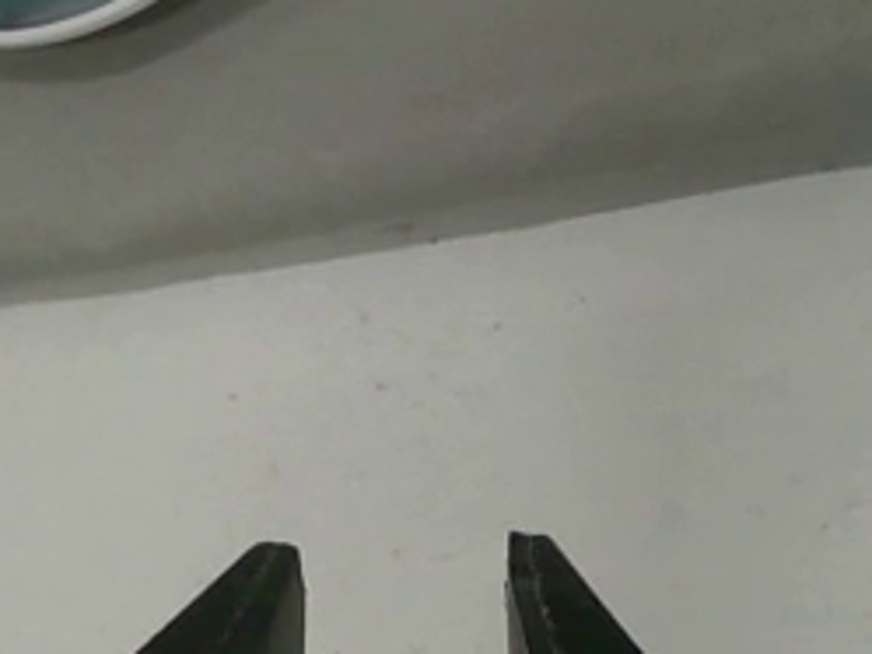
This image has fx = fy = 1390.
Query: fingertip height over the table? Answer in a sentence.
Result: The tips are 10.1 centimeters up.
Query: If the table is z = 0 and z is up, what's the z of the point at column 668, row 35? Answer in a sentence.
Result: Its height is 1.6 centimeters.
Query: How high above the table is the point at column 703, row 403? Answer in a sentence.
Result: Its height is 0.0 centimeters.
